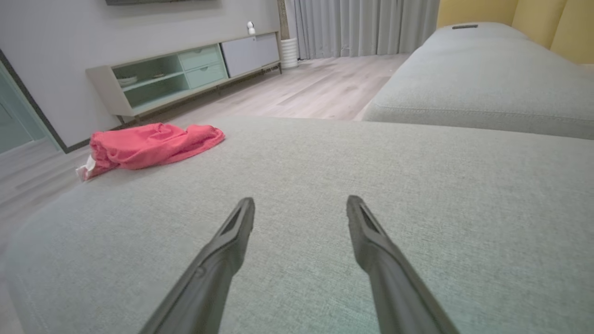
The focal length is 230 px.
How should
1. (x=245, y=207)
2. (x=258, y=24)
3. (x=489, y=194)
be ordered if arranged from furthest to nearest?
(x=258, y=24) → (x=489, y=194) → (x=245, y=207)

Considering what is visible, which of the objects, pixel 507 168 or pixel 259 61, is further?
pixel 259 61

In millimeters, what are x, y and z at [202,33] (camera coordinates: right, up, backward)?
(-1023, 1649, -2422)

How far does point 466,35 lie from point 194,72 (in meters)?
2.048

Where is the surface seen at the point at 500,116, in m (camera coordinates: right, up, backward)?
(0.418, 0.143, -0.455)

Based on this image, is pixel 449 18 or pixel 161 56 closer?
pixel 161 56

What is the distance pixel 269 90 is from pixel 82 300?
246.4 cm

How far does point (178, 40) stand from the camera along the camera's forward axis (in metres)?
2.233

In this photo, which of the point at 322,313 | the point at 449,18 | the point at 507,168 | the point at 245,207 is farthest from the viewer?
the point at 449,18

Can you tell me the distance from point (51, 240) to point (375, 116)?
2.140ft

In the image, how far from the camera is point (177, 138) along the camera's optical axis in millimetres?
371

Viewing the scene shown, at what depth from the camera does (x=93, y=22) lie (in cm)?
164.4

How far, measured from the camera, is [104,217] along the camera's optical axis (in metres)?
0.282

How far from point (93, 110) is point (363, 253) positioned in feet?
8.143

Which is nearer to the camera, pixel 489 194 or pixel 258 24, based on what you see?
pixel 489 194

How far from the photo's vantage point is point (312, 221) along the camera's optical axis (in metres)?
0.206

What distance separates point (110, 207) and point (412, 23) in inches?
153.95

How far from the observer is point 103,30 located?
1.713 metres

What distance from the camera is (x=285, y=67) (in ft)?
10.928

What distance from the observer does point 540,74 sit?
0.533m

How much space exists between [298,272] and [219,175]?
0.608 feet

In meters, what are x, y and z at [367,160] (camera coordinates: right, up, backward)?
(0.084, 0.030, -0.273)

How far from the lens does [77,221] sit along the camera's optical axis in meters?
0.289
